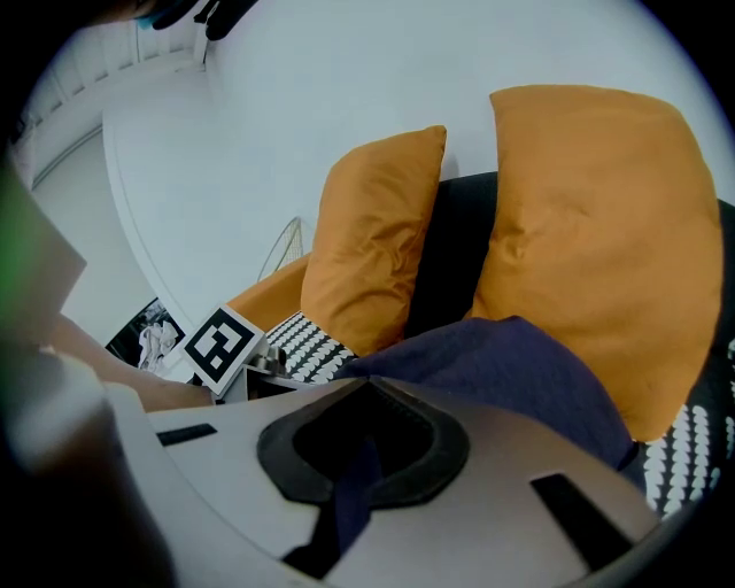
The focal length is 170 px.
**Question:** Is the point at (370,342) nearer to the point the photo was taken from than the point at (329,250)?
**Answer:** yes

**Question:** Is the point at (304,340) nearer to the point the photo was taken from than the point at (412,137)?
**Answer:** no

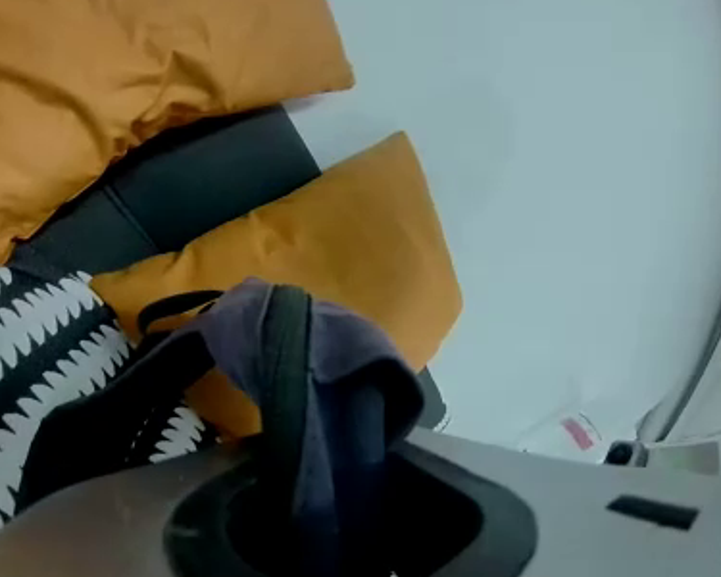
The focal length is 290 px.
**Question:** Is the point at (439,404) nearer to the point the photo was taken from than the point at (187,277)?
**Answer:** no

**Question:** Is the point at (312,256) nearer to the point the photo was taken from than the point at (598,274)?
**Answer:** yes

